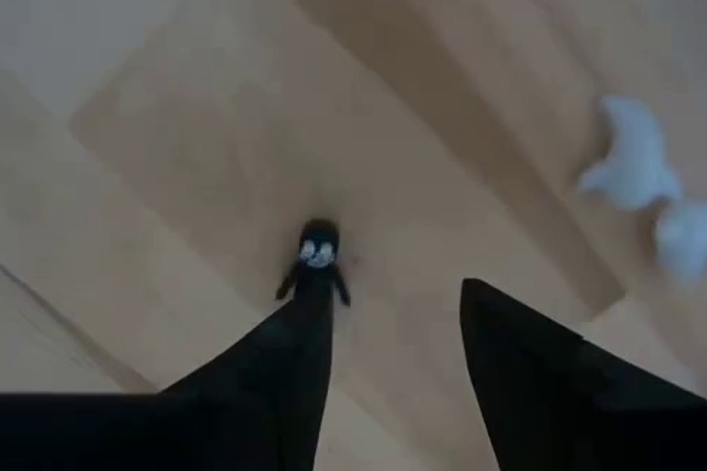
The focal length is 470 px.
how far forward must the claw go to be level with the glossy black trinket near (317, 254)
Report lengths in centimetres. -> 2.2 centimetres
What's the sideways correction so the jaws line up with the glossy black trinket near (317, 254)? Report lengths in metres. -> left: 0.021 metres
